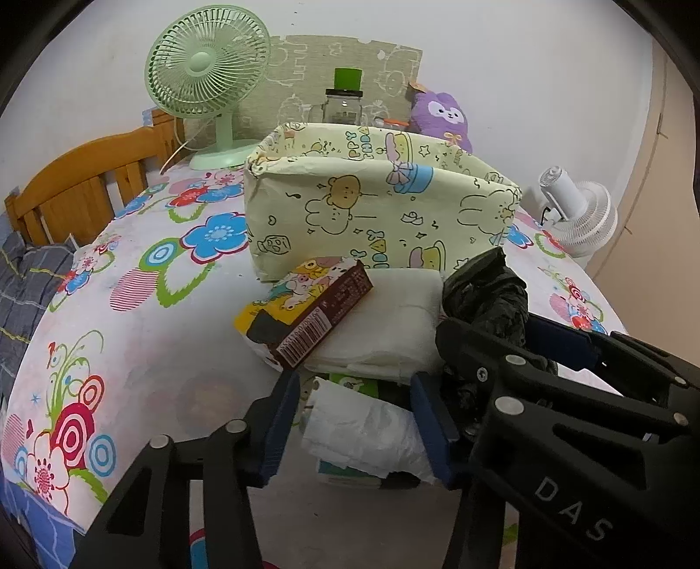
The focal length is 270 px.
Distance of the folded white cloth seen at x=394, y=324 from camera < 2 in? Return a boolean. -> False
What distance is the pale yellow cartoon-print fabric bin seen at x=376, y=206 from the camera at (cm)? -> 16.2 cm.
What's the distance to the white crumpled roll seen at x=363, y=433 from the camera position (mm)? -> 93 mm.
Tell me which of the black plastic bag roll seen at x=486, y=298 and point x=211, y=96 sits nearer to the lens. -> The black plastic bag roll seen at x=486, y=298.
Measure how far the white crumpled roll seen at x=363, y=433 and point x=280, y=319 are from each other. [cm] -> 7.1 cm.
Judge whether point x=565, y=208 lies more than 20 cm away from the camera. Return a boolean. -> True
